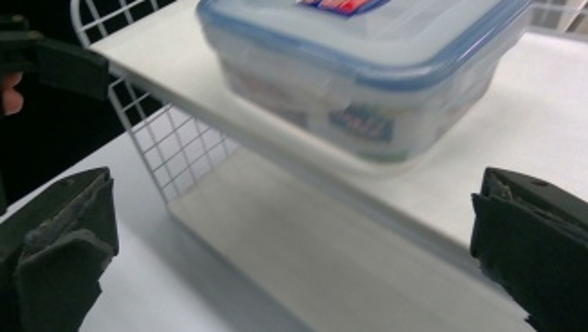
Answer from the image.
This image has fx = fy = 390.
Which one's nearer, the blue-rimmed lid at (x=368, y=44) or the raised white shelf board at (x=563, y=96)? The blue-rimmed lid is in front.
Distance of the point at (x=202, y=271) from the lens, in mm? The depth is 369 millimetres.
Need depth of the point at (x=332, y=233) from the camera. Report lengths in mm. I'd say 366 millimetres.
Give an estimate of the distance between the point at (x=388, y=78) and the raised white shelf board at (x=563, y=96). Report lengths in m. Approximately 0.107 metres.
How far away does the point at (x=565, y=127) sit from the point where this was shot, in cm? Maybe 17.1 centimetres.
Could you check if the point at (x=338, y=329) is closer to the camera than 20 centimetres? No.
